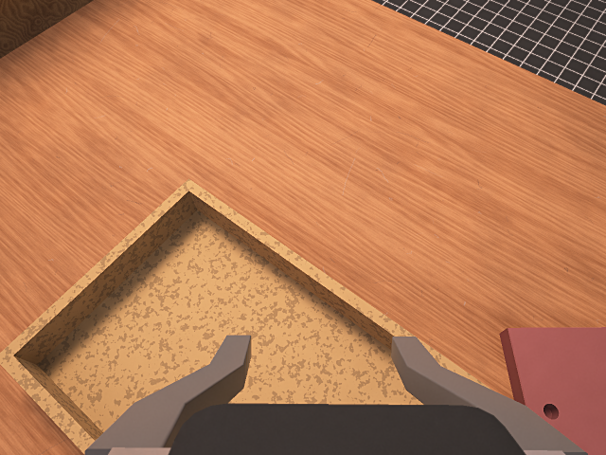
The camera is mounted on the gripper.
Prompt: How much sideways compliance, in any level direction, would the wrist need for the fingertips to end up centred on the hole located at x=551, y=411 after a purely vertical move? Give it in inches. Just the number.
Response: 4.2

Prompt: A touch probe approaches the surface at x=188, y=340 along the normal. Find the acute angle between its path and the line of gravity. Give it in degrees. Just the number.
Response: 0

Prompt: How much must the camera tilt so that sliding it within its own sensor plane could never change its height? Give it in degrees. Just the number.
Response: 29

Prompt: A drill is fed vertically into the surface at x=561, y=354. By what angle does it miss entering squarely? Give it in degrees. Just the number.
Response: 0

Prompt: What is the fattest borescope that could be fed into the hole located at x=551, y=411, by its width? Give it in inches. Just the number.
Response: 0.3

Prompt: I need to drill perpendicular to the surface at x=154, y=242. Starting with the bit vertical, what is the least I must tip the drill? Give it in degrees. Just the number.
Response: 90

